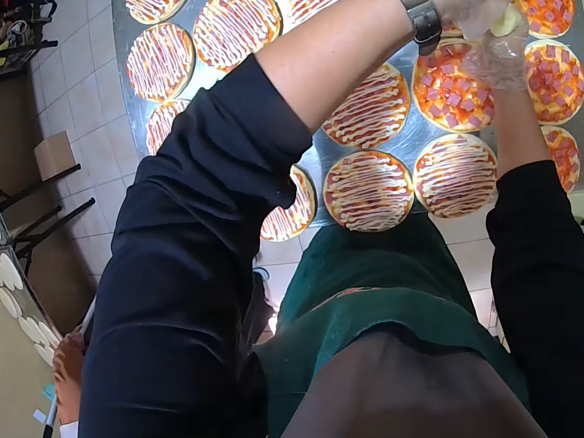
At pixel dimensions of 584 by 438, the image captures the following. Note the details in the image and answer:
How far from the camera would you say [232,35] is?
0.454 m

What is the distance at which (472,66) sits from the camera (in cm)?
31.9

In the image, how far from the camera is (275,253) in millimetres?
1512

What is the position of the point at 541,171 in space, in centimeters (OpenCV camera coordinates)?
(26.7, -5.2, 26.3)

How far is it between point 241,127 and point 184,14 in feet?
1.530

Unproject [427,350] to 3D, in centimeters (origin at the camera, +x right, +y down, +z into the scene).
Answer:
(9.1, 9.3, 19.4)

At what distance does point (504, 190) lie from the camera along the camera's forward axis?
0.311 m

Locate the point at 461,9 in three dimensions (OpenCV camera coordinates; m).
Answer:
(0.098, -0.131, 0.143)

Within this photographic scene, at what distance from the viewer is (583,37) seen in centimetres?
30.1

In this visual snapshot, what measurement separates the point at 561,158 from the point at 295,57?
20.62 inches

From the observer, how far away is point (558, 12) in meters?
0.288

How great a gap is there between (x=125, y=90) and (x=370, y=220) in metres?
0.553

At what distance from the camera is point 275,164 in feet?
0.656

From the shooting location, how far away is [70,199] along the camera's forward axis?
1.762m

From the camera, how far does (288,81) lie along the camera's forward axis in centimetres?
17.0
